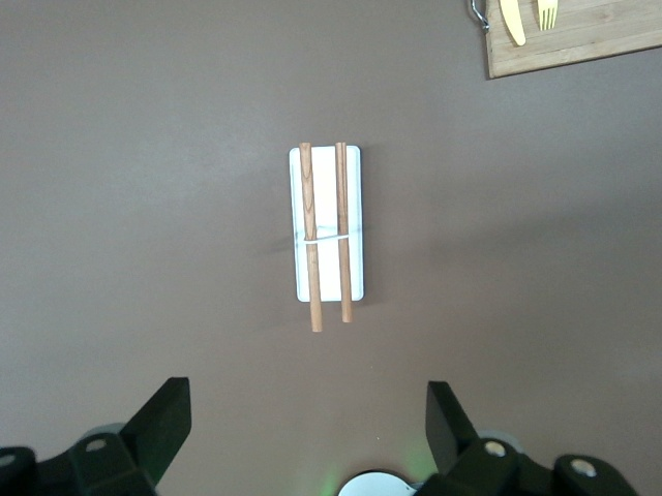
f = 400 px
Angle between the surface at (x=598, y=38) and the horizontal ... 3 deg
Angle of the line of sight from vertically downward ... 11 deg
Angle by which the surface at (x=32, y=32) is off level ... 0 deg
